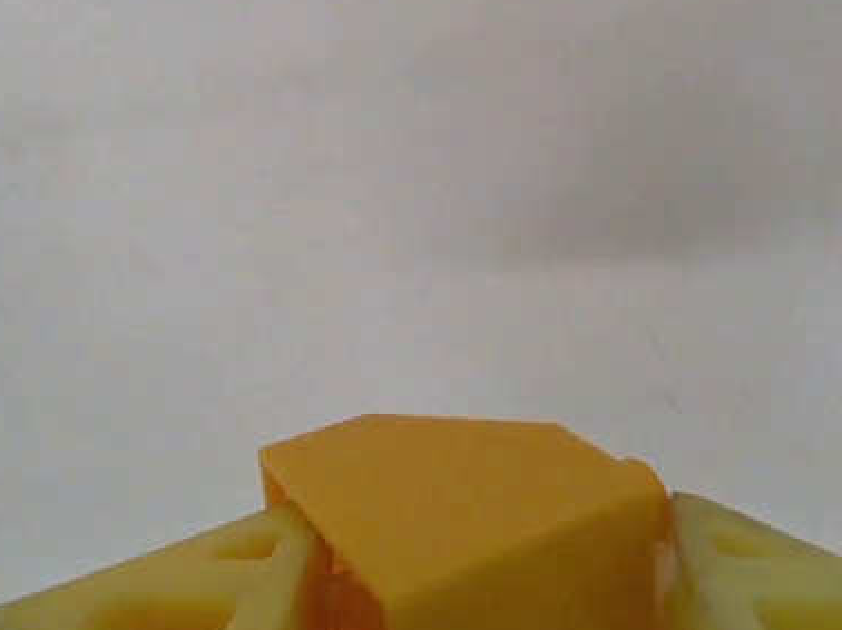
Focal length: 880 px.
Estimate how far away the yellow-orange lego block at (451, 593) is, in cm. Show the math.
Physical span ≈ 3.1 cm
Edge pixels: (328, 593), (653, 593)
Apparent span = 653 - 328 = 325 px
Depth = focal length * physical span / apparent span = 880 * 3.1 / 325 = 8.4 cm
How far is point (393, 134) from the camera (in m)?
0.160
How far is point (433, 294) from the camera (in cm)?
16.1
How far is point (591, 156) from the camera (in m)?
0.153
